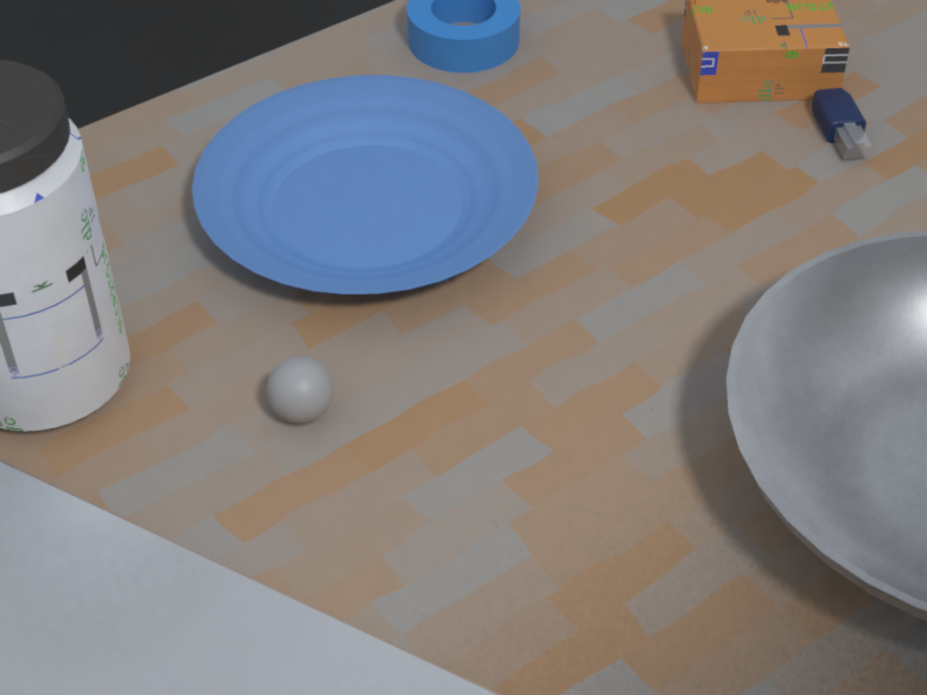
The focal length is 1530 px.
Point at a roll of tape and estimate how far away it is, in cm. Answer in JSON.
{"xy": [462, 40], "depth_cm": 72.6}
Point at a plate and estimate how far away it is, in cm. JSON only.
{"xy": [365, 184], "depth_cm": 67.3}
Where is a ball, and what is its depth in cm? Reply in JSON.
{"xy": [300, 389], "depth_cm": 56.2}
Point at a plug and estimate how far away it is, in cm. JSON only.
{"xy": [841, 121], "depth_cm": 69.0}
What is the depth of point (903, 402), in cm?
58.0
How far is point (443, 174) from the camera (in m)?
0.678
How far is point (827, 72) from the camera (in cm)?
71.1
